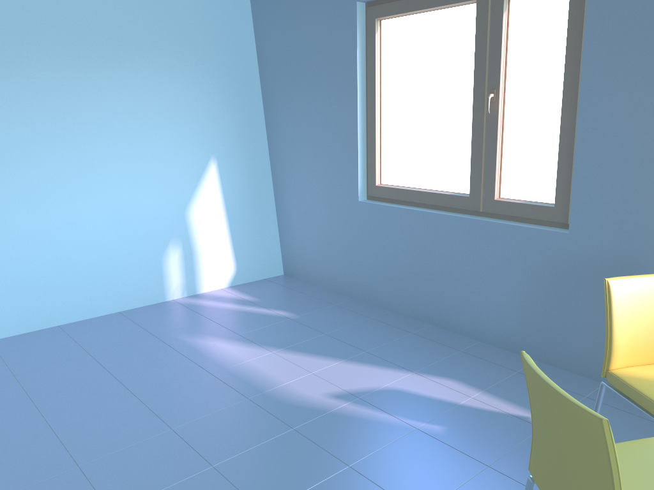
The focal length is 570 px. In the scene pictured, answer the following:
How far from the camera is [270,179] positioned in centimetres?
458

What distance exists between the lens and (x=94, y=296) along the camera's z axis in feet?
12.4

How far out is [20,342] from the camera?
3.41 m

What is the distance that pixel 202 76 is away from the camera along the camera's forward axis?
4165 mm

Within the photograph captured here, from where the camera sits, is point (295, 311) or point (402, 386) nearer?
point (402, 386)

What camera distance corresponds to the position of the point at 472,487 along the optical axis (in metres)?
2.03

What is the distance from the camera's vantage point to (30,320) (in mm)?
3565

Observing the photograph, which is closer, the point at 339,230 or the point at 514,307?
the point at 514,307

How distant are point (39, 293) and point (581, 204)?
3.18 meters

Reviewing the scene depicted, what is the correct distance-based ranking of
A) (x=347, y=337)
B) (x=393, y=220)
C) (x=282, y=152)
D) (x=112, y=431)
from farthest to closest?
(x=282, y=152), (x=393, y=220), (x=347, y=337), (x=112, y=431)

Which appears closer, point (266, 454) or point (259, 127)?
point (266, 454)

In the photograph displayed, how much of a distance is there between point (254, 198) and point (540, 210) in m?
2.31

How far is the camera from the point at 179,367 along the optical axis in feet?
9.92

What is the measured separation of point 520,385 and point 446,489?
0.92 m

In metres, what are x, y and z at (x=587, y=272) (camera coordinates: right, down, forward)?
(1.25, 0.13, 2.71)

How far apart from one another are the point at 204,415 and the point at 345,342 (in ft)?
3.33

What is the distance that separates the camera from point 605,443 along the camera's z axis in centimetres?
117

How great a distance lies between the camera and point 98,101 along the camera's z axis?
12.1 ft

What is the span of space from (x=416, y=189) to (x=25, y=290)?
251 centimetres

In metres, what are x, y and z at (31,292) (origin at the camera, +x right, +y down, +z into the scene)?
(-1.85, 0.30, 3.54)

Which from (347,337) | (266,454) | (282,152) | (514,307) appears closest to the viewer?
(266,454)

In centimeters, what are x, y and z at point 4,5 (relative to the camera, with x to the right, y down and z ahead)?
(-190, -141, 334)

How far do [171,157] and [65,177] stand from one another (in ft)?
2.41
